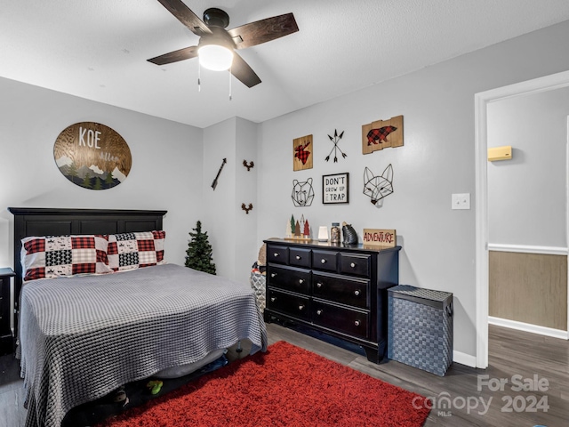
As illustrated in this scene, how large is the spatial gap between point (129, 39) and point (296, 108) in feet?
6.43

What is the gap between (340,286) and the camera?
2.74 m

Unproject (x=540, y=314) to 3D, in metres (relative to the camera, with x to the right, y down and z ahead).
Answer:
(2.66, 1.04, 3.14)

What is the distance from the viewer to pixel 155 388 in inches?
80.0

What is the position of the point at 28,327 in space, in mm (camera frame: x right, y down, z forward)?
(-1622, 725, 1922)

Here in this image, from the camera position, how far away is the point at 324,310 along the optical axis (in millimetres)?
2867

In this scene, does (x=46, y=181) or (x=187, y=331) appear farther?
(x=46, y=181)

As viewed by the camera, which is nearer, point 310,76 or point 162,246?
point 310,76

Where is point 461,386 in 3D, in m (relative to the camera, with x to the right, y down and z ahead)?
(1.26, 1.23, 2.15)

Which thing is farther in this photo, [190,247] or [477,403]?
[190,247]

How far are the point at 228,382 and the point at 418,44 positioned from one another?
2.91m

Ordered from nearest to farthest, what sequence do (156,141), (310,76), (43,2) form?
(43,2)
(310,76)
(156,141)

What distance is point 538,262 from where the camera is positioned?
3.19 m

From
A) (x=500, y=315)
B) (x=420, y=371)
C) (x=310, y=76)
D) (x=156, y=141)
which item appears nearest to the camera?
(x=420, y=371)

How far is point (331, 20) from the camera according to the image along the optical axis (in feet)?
6.79

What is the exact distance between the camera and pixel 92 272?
3.05m

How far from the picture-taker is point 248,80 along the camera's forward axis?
247 centimetres

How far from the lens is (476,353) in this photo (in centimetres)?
242

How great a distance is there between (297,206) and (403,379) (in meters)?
2.15

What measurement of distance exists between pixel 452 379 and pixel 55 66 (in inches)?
164

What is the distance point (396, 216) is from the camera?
114 inches

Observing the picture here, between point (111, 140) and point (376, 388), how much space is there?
12.3ft

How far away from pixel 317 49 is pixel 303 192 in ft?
5.49
